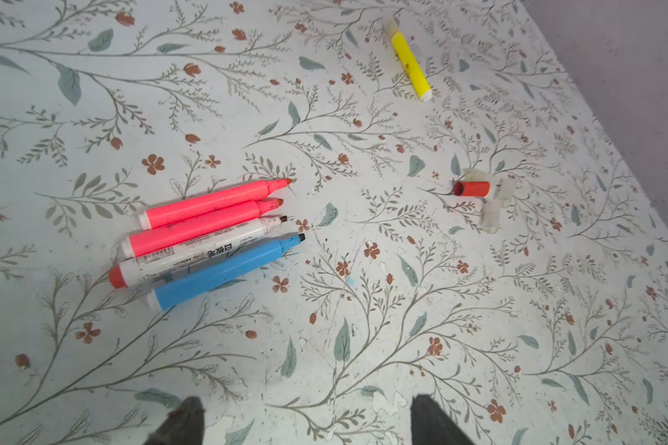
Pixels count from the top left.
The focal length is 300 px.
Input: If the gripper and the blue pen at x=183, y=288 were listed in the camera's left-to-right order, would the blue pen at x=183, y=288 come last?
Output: no
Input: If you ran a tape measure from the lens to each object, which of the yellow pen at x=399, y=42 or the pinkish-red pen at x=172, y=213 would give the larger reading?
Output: the yellow pen
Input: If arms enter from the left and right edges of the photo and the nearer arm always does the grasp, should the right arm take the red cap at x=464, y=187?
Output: yes
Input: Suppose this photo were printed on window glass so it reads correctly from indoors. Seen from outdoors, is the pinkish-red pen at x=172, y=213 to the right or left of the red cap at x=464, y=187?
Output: right
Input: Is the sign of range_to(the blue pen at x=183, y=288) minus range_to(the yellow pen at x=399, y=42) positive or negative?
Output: negative
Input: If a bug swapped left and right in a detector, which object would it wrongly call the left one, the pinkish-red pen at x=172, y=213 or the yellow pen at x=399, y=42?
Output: the yellow pen
